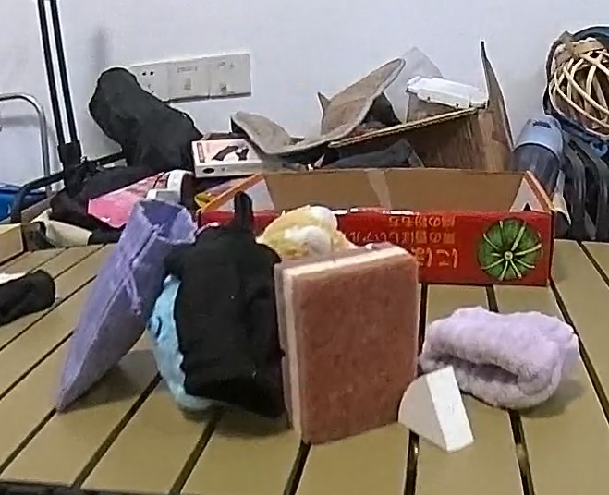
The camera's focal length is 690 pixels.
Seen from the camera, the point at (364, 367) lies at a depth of 369 mm.
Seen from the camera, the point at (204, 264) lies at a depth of 404 mm.
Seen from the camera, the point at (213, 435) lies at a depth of 388 mm.
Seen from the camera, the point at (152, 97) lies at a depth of 1375 mm.
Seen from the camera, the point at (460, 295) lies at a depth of 603 mm.
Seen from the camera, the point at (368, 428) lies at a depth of 380 mm.
